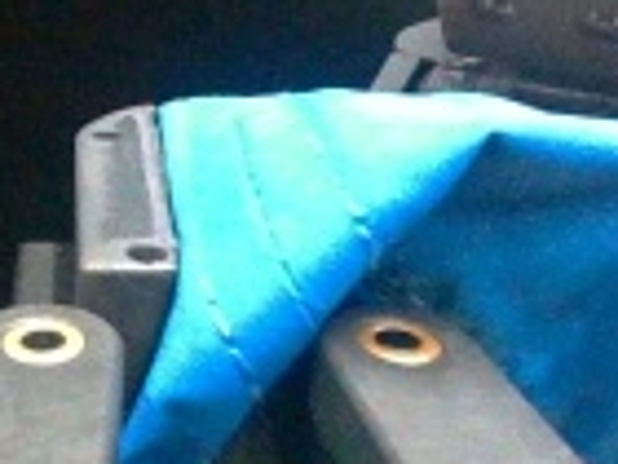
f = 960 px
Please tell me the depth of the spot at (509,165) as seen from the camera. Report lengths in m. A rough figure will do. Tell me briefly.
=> Seen from the camera, the spot at (509,165) lies at a depth of 0.09 m.
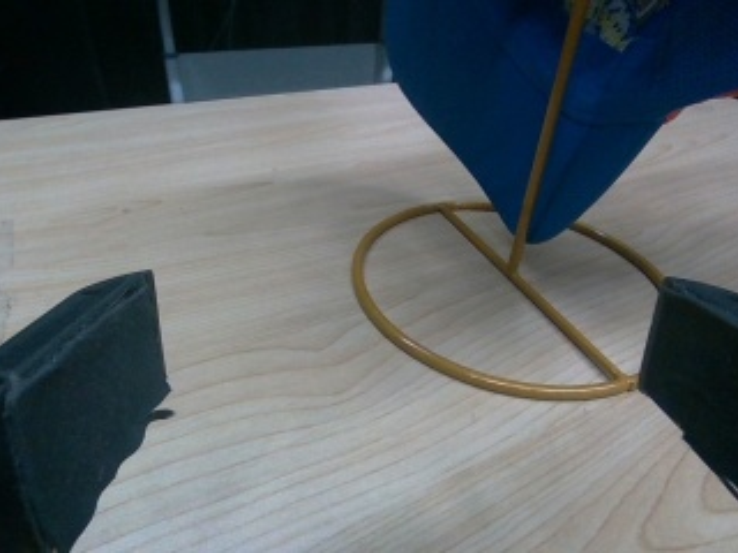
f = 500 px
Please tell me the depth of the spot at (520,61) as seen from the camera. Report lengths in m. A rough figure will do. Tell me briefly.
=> Seen from the camera, the spot at (520,61) lies at a depth of 0.22 m.
